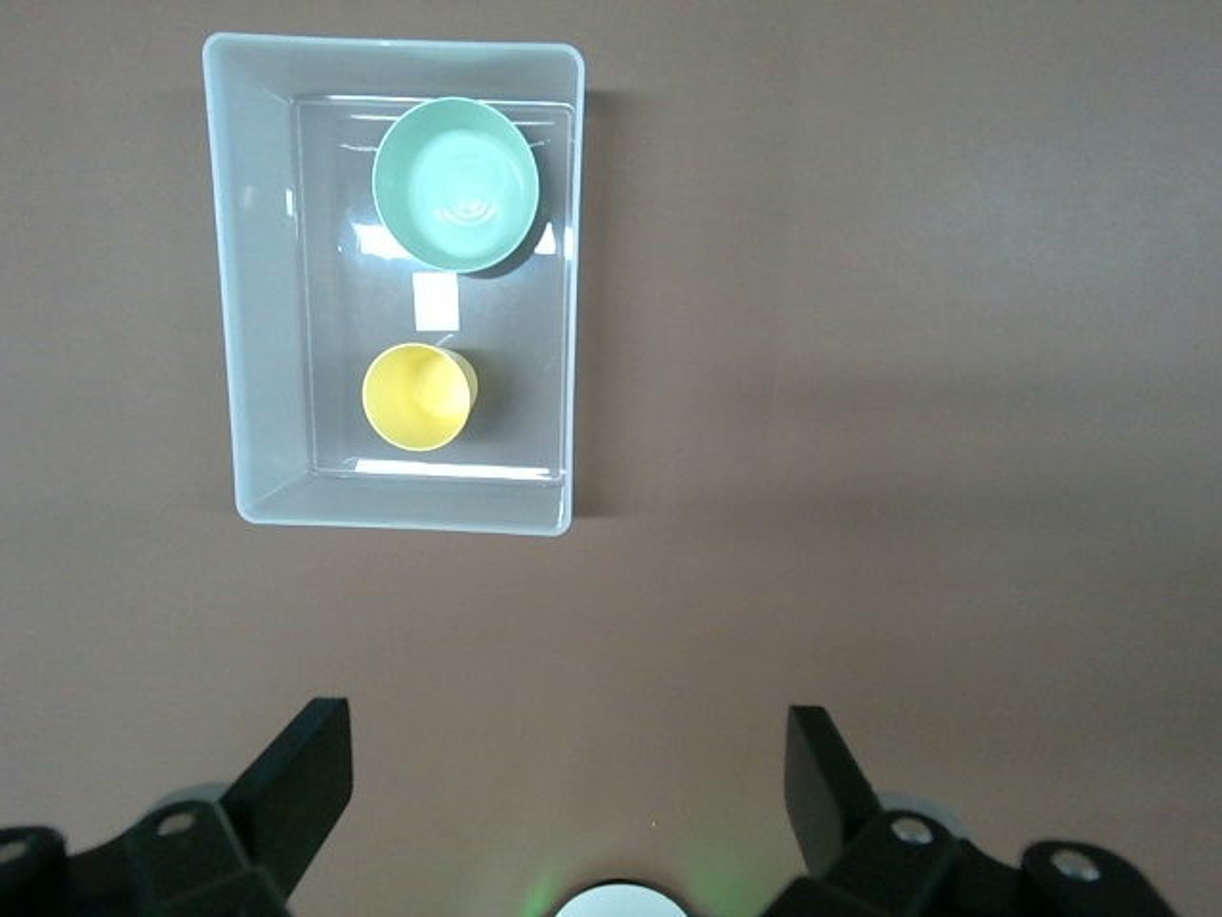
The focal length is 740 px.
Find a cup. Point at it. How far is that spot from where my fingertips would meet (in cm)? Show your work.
Where the fingertips would meet: at (570, 746), depth ~ 16.4 cm
Cup: at (417, 392), depth ~ 56.0 cm
Forward = object depth - fingertip depth = 56.0 - 16.4 = 39.6 cm
Right of the fingertips ~ -14.1 cm
Down from the fingertips ~ -11.8 cm
Total distance = sqrt(forward**2 + right**2 + down**2) = sqrt(39.6**2 + (-14.1)**2 + (-11.8)**2) = 43.7 cm
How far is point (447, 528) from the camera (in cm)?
53.5
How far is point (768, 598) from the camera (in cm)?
64.0
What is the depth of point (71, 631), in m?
0.656
